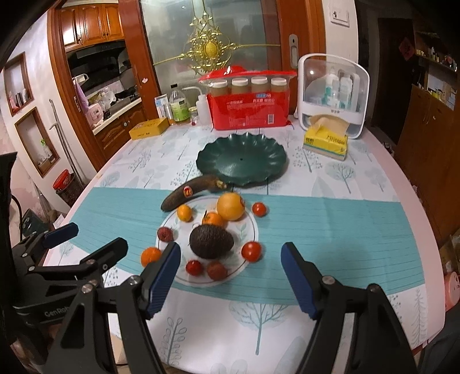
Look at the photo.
Query: To approach the orange at (151, 255) from the side away from the bigger yellow-orange fruit at (230, 204), do I come in from the left or right, in the camera view?
Result: left
Query: After a left-right flip of the image, is the orange at (151, 255) to the left or right of the bigger yellow-orange fruit at (230, 204)?
Result: right
